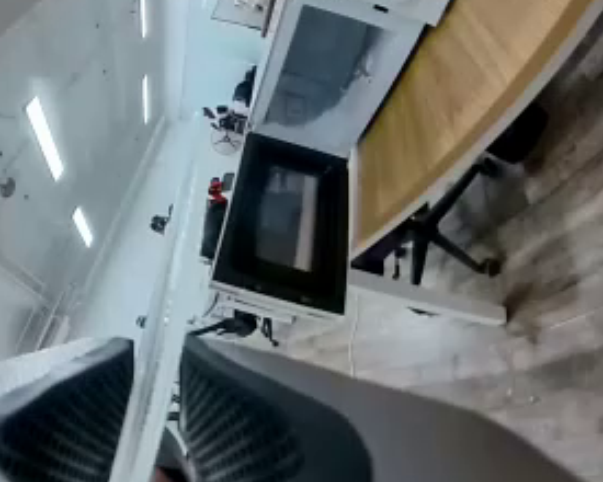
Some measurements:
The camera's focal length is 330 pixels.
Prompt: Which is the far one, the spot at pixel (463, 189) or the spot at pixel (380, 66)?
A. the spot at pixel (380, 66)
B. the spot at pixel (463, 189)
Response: B

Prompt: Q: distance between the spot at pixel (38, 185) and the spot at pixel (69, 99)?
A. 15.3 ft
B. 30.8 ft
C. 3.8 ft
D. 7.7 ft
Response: C

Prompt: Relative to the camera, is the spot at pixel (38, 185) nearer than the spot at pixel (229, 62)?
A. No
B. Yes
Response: B

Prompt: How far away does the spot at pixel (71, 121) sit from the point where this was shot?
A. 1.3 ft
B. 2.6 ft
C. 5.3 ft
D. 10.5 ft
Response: D

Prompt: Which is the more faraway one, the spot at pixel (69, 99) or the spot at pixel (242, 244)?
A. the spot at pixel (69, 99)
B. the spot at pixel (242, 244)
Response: A

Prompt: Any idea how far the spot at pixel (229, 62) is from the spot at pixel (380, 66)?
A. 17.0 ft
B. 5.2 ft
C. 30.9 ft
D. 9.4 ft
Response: A

